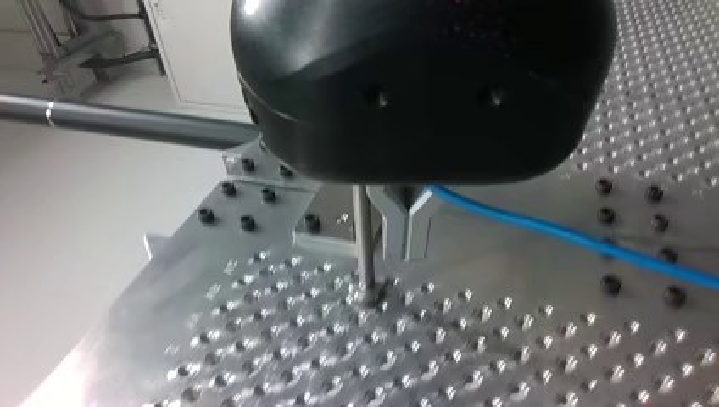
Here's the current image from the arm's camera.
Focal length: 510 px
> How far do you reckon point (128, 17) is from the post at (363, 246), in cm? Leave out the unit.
207.4
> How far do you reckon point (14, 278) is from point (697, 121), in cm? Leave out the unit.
145.5
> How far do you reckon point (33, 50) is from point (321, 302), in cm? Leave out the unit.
207.2
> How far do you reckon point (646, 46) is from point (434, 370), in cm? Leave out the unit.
43.7
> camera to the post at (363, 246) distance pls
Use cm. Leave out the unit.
25.2
